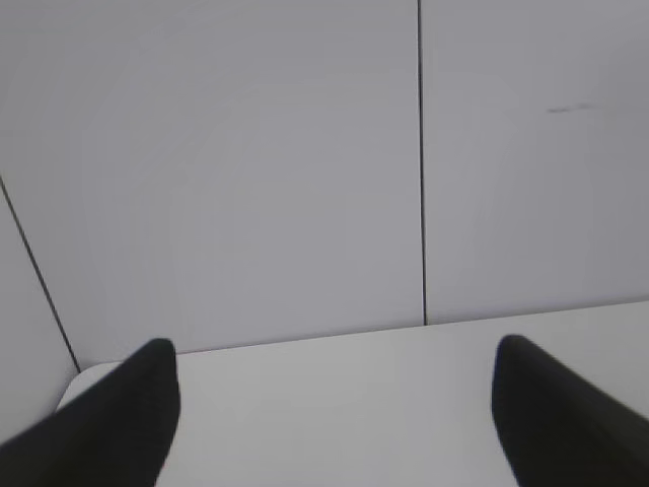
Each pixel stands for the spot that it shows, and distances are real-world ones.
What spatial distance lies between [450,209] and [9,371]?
0.455m

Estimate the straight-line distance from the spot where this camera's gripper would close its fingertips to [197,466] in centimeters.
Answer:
35.9

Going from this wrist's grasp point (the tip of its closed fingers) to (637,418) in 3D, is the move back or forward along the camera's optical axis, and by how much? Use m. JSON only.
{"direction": "back", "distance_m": 0.038}

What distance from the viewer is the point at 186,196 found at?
1.632ft

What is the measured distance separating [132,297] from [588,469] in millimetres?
531

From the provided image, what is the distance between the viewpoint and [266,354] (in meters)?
0.533

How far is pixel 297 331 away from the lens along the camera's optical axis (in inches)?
22.48

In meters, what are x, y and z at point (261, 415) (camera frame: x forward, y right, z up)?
(0.459, -0.058, -0.173)

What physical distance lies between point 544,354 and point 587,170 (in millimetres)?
464

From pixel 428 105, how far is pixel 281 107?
0.450ft

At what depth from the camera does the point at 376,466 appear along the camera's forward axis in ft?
1.305

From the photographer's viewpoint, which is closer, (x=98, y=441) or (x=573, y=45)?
(x=98, y=441)

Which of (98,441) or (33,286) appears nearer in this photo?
(98,441)

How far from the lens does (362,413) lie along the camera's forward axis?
1.467 feet

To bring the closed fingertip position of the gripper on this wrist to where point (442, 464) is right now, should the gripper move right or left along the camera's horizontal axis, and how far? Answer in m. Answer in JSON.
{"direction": "right", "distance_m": 0.089}

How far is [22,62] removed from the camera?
0.432 metres

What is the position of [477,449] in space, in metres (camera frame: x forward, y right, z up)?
(0.400, 0.121, -0.177)

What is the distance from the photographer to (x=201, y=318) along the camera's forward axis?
55.9cm

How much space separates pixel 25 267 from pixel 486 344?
1.547 ft

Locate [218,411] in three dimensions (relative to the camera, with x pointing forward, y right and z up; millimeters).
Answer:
(471, -99, -173)

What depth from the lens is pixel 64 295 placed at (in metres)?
0.540

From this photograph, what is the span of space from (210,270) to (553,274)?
0.376 meters

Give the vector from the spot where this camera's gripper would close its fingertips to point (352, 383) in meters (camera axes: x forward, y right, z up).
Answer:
(0.361, 0.024, -0.115)

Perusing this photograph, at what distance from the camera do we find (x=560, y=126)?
1.585ft

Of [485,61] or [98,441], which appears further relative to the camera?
[485,61]
